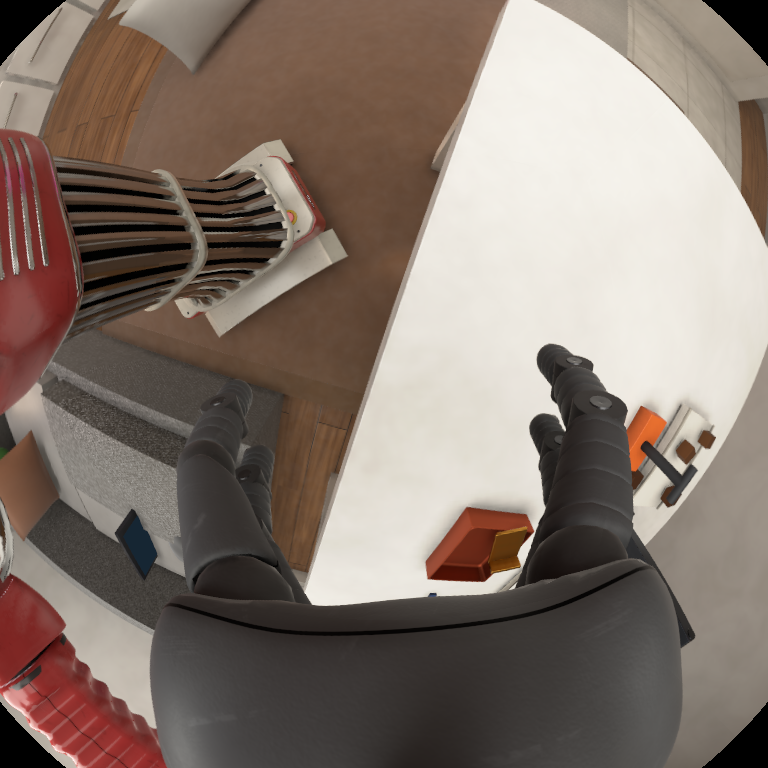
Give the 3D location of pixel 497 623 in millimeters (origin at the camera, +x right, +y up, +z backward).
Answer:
(13, -27, -24)

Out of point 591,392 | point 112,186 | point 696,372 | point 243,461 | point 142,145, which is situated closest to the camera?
point 591,392

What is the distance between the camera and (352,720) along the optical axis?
0.049 feet

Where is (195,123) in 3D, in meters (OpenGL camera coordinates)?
(-0.719, 0.993, -0.671)

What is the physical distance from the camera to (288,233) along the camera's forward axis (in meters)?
0.700

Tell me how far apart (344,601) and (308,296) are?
92.5cm

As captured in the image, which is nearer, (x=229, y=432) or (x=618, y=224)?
(x=229, y=432)

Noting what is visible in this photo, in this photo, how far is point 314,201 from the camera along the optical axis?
2.798ft

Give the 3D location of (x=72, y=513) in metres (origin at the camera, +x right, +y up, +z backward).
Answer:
(-1.793, -0.746, -0.934)

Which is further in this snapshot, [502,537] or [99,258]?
[502,537]

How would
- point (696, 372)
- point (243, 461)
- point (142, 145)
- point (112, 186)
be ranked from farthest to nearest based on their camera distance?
1. point (142, 145)
2. point (696, 372)
3. point (112, 186)
4. point (243, 461)

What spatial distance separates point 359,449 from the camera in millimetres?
364

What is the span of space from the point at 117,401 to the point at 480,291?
1159 mm

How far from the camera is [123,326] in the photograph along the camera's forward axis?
3.302 feet

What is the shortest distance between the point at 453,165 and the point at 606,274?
0.704 ft

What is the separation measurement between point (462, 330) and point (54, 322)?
0.419m

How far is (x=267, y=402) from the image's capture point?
1.062 m

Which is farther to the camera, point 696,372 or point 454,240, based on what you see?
point 696,372

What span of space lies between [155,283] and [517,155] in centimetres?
55.0

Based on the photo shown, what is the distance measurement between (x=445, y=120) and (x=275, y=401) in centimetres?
119.4

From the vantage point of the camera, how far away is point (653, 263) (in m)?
0.257

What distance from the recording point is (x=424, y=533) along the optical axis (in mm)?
438

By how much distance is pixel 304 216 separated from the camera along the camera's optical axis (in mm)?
695
